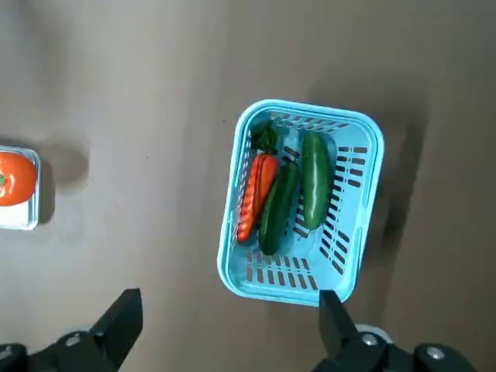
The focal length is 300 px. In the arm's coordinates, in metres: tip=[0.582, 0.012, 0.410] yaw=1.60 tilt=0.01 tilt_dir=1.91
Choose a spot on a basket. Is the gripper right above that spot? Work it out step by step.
Basket: pixel (301, 200)
Where the gripper would land: (243, 195)
Gap right in the image ≈ 0.107 m
Gap up in the image ≈ -0.017 m
Image right, in the arm's axes = (cos(yaw), sin(yaw)) = (cos(1.60), sin(1.60)) = (-0.029, 1.000)
Image up, in the arm's axes = (-sin(yaw), cos(yaw)) = (-1.000, -0.029)
Move = gap right × image right + gap up × image up = 0.107 × (-0.029, 1.000) + (-0.017) × (-1.000, -0.029) = (0.014, 0.107) m
Target = tip + move = (0.582, 0.012) + (0.014, 0.107) = (0.596, 0.119) m
Distance to move = √(0.014² + 0.107²) = 0.108 m
Lined up (within 0.02 m)? 0.108 ≥ 0.02, so no
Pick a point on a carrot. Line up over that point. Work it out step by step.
Carrot: pixel (254, 194)
Where the gripper would land: (243, 195)
Gap right in the image ≈ 0.019 m
Gap up in the image ≈ 0.000 m
Image right, in the arm's axes = (cos(yaw), sin(yaw)) = (cos(1.60), sin(1.60)) = (-0.029, 1.000)
Image up, in the arm's axes = (-sin(yaw), cos(yaw)) = (-1.000, -0.029)
Move = gap right × image right + gap up × image up = 0.019 × (-0.029, 1.000) + 0.000 × (-1.000, -0.029) = (-0.001, 0.019) m
Target = tip + move = (0.582, 0.012) + (-0.001, 0.019) = (0.581, 0.031) m
Distance to move = √((-0.001)² + 0.019²) = 0.019 m
Lined up already (within 0.02 m)? 0.019 < 0.02, so yes
